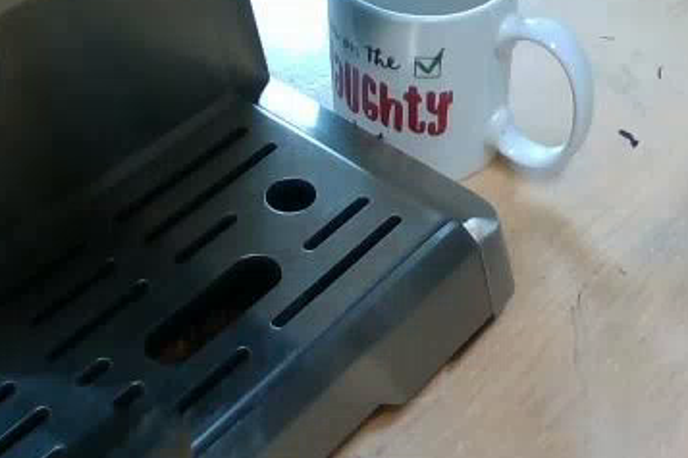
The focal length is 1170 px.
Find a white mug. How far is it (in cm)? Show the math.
Pixel: (426, 22)
Endpoints: (333, 51), (575, 38)
Apparent size = √((575 − 333)² + (51 − 38)²) = 242 px
Actual size ≈ 10.1 cm
Depth = focal length × actual size ÷ apparent size = 1170 × 10.1 ÷ 242 = 48.8 cm
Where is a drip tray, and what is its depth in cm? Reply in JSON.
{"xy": [263, 287], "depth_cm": 40.7}
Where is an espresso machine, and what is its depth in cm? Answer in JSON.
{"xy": [151, 287], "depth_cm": 39.8}
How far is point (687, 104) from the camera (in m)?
0.579
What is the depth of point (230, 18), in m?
0.450
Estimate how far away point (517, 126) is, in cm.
55.8
